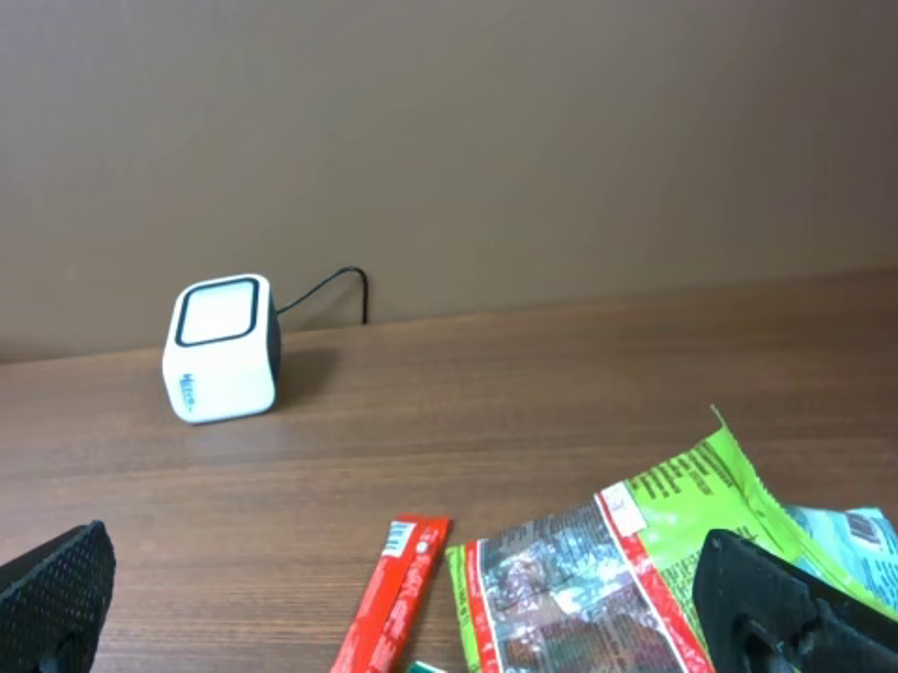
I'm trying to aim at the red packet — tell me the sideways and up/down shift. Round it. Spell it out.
left by one inch; down by seven inches
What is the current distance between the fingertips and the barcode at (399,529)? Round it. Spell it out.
eleven inches
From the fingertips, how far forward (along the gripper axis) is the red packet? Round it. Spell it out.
five inches
